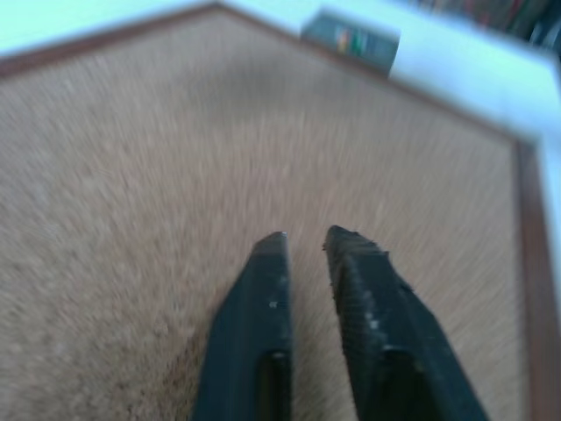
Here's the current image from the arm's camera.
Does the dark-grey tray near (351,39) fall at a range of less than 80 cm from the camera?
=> Yes
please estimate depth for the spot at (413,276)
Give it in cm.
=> 14.5 cm.
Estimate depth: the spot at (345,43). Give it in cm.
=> The depth is 34.6 cm.
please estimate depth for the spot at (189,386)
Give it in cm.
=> About 9.8 cm from the camera.
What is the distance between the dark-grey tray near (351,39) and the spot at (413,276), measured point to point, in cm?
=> Roughly 29.3 cm.
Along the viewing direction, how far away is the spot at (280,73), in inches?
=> It's 9.7 in away.
